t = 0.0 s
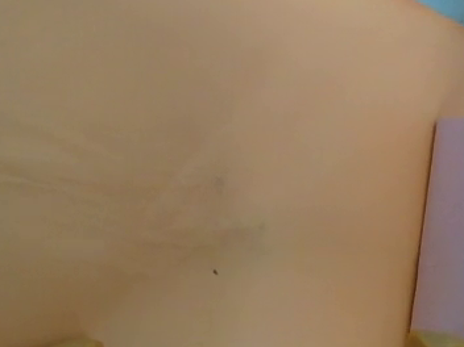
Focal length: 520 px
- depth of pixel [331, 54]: 12 centimetres.
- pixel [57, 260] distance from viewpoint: 9 centimetres.
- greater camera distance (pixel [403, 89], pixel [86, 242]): Pixel [403, 89].
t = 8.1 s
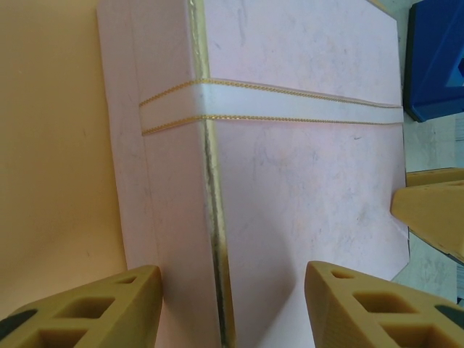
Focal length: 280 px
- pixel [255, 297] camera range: 8 centimetres.
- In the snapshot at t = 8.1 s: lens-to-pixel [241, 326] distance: 8 centimetres.
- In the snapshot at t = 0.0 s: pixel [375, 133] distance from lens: 13 centimetres.
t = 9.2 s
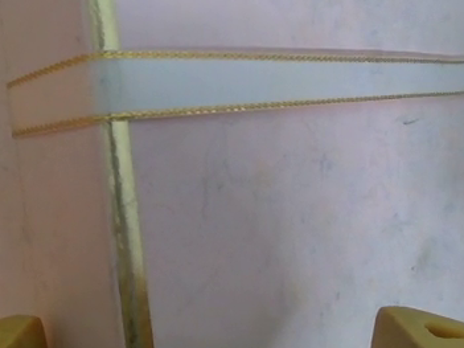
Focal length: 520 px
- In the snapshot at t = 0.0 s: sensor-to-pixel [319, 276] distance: 12 centimetres.
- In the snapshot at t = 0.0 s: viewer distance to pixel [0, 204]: 9 centimetres.
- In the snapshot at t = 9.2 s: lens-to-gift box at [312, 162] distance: 11 centimetres.
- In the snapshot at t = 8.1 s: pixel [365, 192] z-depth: 13 centimetres.
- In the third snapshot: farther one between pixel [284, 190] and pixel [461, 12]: Pixel [461, 12].
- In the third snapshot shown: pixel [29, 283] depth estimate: 10 centimetres.
